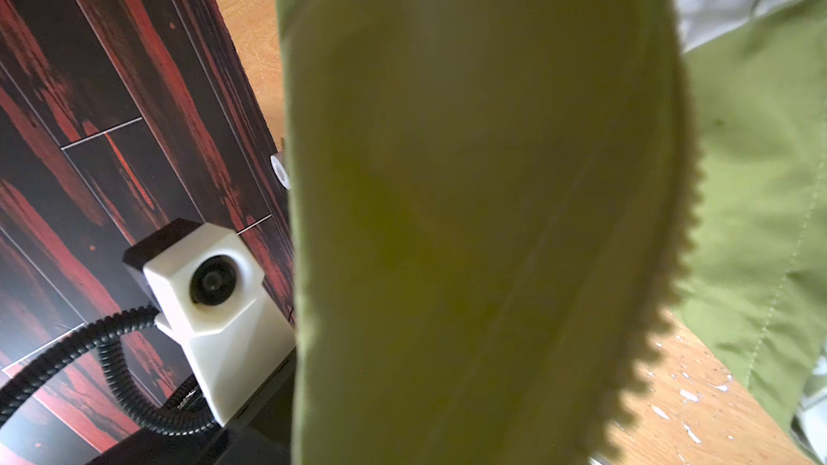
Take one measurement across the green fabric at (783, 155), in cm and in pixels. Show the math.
Physical size: about 13.2 cm
Edge pixels: (775, 420), (788, 7)
Apparent size = sqrt((788 - 775)^2 + (420 - 7)^2) = 413 px
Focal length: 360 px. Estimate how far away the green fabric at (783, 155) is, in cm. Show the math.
Depth = focal length * physical size / apparent size = 360 * 13.2 / 413 = 11.5 cm
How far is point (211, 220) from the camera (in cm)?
65.3
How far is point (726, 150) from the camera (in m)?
0.129
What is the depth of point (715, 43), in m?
0.119
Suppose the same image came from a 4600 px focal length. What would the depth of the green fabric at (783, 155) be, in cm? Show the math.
Depth = focal length * physical size / apparent size = 4600 * 13.2 / 413 = 147.0 cm
